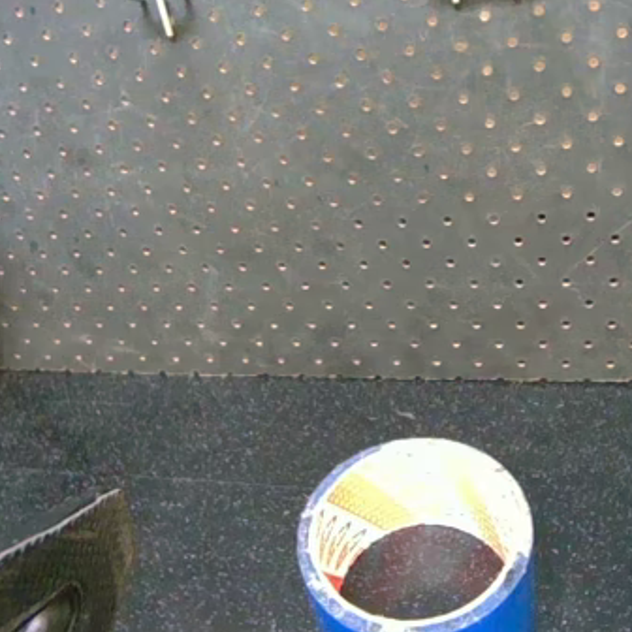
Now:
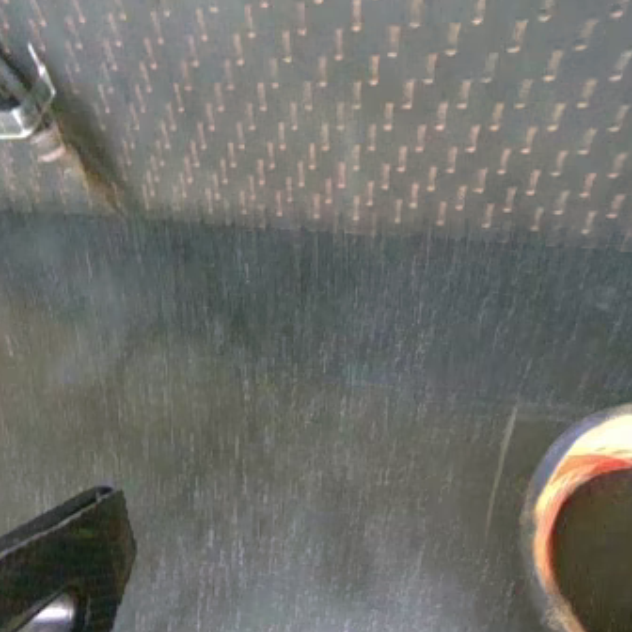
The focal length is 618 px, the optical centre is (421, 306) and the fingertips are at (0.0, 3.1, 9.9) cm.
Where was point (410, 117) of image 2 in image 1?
[259, 274]
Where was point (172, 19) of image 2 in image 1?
[90, 180]
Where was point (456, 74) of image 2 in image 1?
[291, 242]
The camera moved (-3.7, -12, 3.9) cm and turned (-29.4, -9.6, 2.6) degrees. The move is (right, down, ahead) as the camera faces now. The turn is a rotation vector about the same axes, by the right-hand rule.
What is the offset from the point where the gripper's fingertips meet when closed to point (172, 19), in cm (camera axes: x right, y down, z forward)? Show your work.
Same point in image 1: (90, 180)
Lens distortion: small
With the camera's turn undone = (90, 180) rotated by (29.4, 9.6, -2.6) degrees = (133, -180)
Disparity in y = -180 − 19 = -199 px
Pixels from centre = -180 − 306 = -486 px
Depth = (focal length × move down − pixels from centre × move ahead) ÷ disparity = (618 × (-12) − (-486) × 3.9) ÷ (-199) = (-7416 − (-1895.4)) ÷ (-199) = -5520.6 ÷ (-199) = 27.7 cm
Right of the camera ≈ -11.3 cm
Down from the camera ≈ -13.0 cm
From the fingertips = (right, down, depth) − fingertips = (-11.3, -13.0, 27.7) − (0.0, 3.1, 9.9) = (-11.3, -16.1, 17.8) cm
Between the fingers? no
